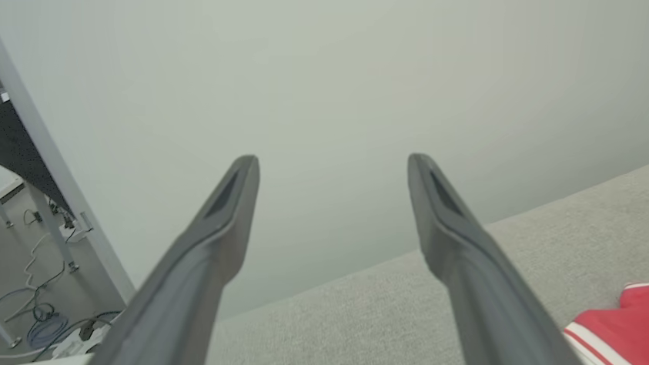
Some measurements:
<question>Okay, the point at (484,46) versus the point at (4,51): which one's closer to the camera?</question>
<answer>The point at (4,51).</answer>
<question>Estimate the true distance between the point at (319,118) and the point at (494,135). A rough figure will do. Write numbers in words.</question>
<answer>Thirty-one centimetres.</answer>
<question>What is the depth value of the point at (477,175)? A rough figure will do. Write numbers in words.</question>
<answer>Sixty-eight centimetres.</answer>
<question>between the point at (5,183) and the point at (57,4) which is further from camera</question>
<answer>The point at (5,183).</answer>
